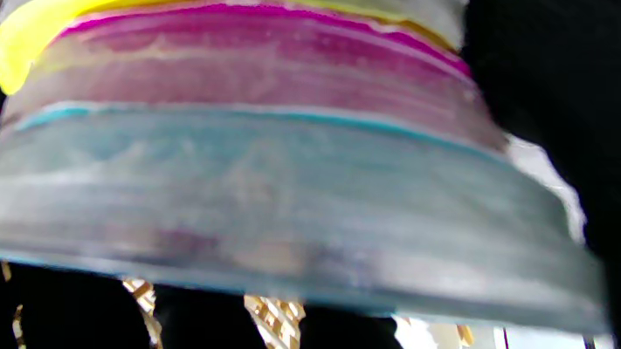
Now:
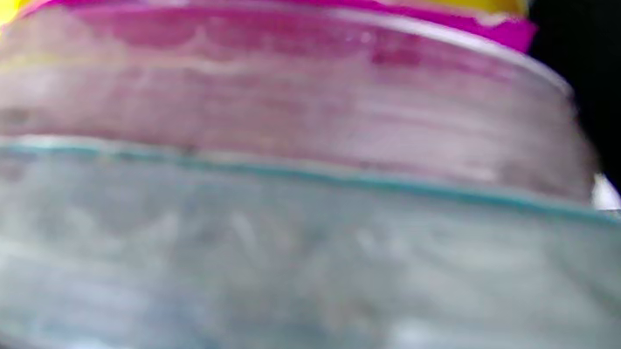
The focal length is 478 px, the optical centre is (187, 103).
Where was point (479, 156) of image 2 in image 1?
moved
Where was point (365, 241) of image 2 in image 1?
moved
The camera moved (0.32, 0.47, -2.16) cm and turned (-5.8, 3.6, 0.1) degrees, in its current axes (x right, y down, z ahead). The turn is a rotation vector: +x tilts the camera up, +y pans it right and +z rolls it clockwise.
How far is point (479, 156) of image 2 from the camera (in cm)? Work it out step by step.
Same point in image 1: it moved, so can't triangulate
Depth by eye ≈ 5.1 cm
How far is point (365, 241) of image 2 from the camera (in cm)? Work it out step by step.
Same point in image 1: it moved, so can't triangulate
Depth by eye ≈ 4.5 cm
